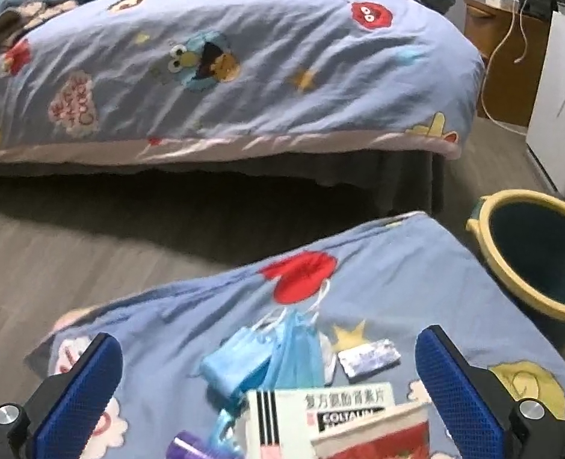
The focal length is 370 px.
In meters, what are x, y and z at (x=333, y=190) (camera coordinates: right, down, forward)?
(0.132, -0.100, 0.956)

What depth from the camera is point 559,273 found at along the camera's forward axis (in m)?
0.52

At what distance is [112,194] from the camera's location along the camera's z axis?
0.96 metres

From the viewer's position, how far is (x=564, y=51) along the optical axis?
2.607 feet

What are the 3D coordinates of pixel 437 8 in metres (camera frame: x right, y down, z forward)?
(0.351, -0.494, 0.669)

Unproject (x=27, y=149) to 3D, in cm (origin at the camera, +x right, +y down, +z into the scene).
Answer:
(-66.7, -21.3, 79.2)

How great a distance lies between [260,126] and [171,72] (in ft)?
0.71

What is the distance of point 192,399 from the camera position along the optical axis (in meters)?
0.31

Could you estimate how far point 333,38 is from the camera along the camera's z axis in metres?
0.56

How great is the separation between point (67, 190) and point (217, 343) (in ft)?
2.91

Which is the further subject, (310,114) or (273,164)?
(273,164)

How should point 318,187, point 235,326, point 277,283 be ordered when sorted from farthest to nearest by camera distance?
1. point 318,187
2. point 277,283
3. point 235,326

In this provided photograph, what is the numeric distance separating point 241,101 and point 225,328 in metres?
0.43

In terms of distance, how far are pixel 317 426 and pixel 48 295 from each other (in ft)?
2.28

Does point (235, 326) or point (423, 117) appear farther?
point (423, 117)

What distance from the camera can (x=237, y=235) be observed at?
32.94 inches

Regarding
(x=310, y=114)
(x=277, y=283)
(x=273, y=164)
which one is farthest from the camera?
(x=273, y=164)

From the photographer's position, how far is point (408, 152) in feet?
2.09

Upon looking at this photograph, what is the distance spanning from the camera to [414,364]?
34.0 centimetres

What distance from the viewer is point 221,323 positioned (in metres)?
0.38

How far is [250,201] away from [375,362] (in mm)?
646

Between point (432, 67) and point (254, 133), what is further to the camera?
point (254, 133)

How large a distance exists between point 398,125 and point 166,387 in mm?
456
